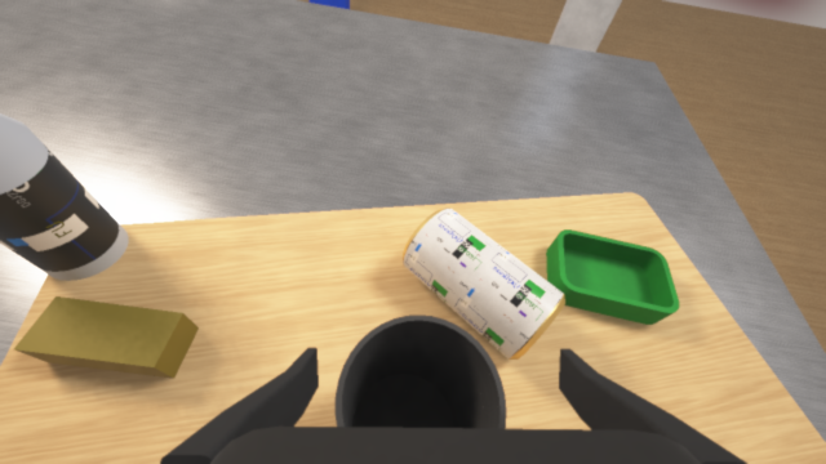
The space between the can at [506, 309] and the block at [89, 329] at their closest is 16.7 centimetres.
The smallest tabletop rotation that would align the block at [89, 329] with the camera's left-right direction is 6°.
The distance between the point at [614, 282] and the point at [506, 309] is 15.9 centimetres.
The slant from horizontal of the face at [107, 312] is 0°.
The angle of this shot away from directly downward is 37°.
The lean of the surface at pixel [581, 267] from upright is 90°.
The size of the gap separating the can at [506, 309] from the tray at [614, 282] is 2.3 centimetres.
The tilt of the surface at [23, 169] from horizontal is 90°.
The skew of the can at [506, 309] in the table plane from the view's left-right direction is 44°.
